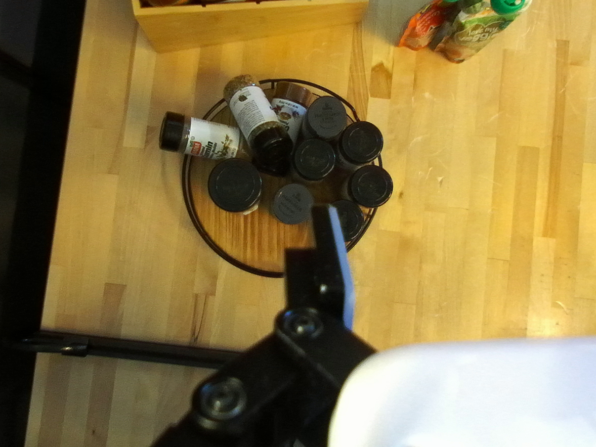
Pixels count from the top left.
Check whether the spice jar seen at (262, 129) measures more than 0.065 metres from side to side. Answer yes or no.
No
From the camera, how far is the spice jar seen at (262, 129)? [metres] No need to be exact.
0.57 metres
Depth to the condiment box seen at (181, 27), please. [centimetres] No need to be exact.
62 centimetres
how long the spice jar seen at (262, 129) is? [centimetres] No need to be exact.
13 centimetres
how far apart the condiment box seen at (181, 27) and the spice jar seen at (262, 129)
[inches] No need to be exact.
7 inches
